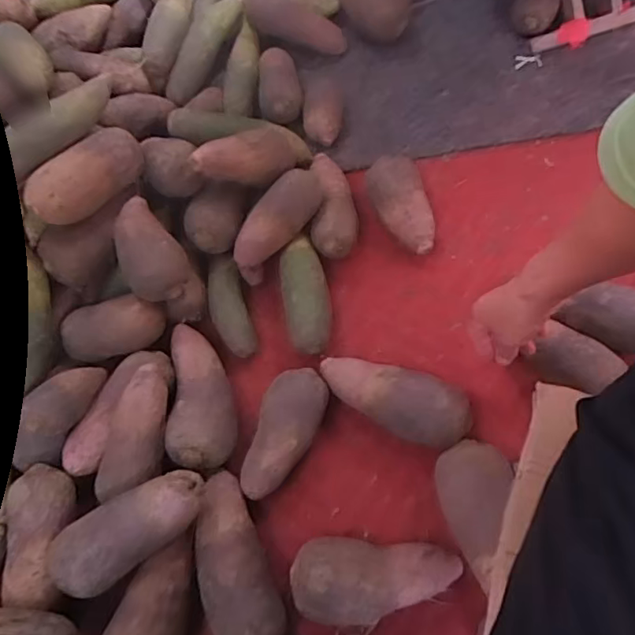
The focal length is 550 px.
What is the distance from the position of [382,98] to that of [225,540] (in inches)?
27.17

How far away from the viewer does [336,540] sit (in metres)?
0.557

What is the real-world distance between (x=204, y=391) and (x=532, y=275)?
37.6 cm

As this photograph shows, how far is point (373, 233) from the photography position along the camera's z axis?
2.511 feet

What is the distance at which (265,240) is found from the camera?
2.234 feet

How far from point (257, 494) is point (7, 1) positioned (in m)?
0.823

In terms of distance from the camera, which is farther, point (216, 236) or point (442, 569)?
point (216, 236)

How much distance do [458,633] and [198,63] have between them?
88.5cm

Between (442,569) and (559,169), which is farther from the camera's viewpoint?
(559,169)

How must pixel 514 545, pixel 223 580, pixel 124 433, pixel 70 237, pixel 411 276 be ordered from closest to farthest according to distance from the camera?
pixel 514 545 < pixel 223 580 < pixel 124 433 < pixel 70 237 < pixel 411 276

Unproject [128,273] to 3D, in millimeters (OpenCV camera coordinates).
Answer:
(-224, -52, 649)

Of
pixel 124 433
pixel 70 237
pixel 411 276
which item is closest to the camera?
pixel 124 433

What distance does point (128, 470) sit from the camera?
60.4 cm

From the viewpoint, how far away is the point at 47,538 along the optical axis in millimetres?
578

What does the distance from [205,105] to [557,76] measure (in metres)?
0.572

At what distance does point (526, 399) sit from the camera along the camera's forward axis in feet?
2.134

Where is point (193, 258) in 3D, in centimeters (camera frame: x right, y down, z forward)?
(-17.1, -8.1, 75.5)

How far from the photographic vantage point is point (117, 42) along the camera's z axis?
95.1 cm

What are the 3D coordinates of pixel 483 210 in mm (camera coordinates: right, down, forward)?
(239, -154, 786)

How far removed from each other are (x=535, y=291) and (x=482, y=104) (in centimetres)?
51.1

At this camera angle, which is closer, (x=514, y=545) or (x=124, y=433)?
(x=514, y=545)

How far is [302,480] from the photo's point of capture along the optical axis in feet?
2.078

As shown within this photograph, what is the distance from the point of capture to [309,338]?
0.664 m
